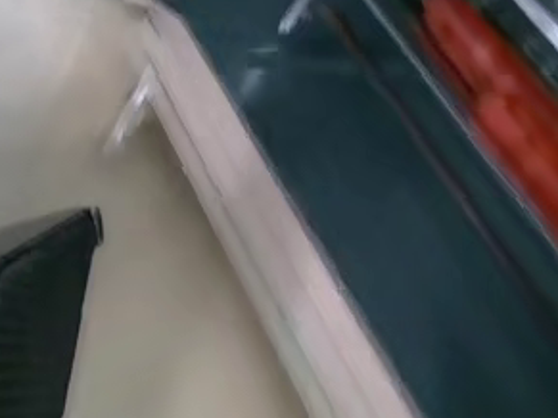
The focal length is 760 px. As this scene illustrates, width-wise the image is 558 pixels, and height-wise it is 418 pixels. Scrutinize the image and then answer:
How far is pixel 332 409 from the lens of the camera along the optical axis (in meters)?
0.21

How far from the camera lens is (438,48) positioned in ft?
0.86

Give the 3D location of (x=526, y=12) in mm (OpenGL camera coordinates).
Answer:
(112, 89, -332)

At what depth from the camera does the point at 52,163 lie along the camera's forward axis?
264 mm

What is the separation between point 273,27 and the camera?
11.81 inches

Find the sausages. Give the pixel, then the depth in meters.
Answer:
(530, 137), 0.234 meters

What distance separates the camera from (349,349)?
0.21 metres

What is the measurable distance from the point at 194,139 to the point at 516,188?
0.335 ft

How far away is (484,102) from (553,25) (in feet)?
0.36

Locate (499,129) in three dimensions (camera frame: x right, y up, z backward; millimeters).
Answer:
(70, 25, -236)

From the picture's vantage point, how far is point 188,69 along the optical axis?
0.832 ft

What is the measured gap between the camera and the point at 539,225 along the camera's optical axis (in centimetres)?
21.5

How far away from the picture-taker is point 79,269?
9.8cm
